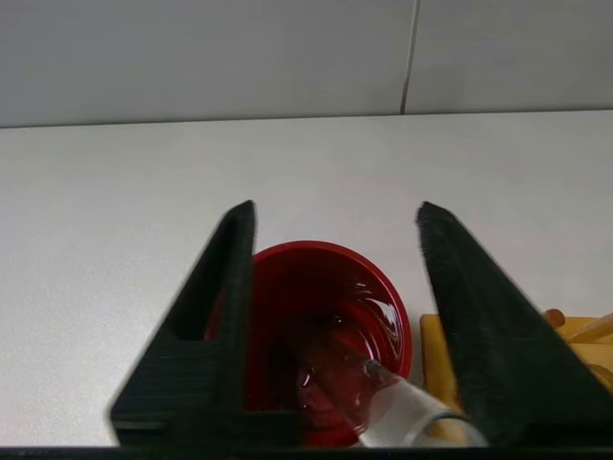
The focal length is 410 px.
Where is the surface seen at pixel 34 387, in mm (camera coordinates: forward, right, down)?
(257, -173, 100)

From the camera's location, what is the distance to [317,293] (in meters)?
0.220

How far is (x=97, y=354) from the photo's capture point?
10.36 inches

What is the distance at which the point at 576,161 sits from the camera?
28.8cm

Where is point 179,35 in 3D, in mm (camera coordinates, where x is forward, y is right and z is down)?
(269, -84, -129)

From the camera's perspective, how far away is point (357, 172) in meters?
0.303

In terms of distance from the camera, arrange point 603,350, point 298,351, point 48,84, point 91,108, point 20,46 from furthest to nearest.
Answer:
point 91,108 → point 48,84 → point 20,46 → point 298,351 → point 603,350

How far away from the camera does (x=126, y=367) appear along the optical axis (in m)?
0.257

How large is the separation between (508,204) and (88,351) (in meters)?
0.295

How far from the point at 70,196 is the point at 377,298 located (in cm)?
26.9

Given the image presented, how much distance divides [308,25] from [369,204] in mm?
123

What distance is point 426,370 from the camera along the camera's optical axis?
0.224 metres

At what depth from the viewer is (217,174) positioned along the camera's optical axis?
318 millimetres

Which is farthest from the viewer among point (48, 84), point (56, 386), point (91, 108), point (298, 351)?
point (91, 108)

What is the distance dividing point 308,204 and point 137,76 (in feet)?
0.523

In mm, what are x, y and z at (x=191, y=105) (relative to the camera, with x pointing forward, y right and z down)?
(327, -92, -100)

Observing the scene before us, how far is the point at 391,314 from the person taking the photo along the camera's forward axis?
175 mm

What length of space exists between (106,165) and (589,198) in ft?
1.182

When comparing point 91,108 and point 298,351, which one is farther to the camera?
point 91,108

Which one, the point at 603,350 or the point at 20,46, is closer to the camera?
the point at 603,350

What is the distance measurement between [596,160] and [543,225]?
2.67 inches

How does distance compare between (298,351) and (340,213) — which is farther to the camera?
(340,213)

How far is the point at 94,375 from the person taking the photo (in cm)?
25.7
